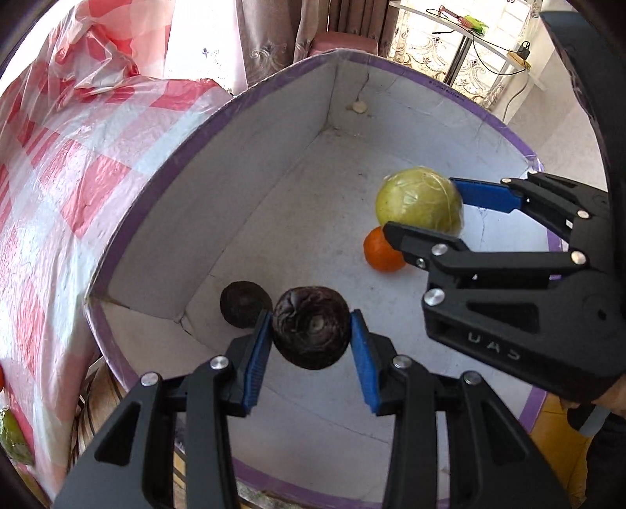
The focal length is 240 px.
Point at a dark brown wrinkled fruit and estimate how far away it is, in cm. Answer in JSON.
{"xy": [312, 317], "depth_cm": 10.8}
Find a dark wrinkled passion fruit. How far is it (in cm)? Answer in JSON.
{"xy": [244, 299], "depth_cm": 17.2}
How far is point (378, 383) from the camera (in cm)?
7.0
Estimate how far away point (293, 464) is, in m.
0.111
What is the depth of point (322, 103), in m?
0.226
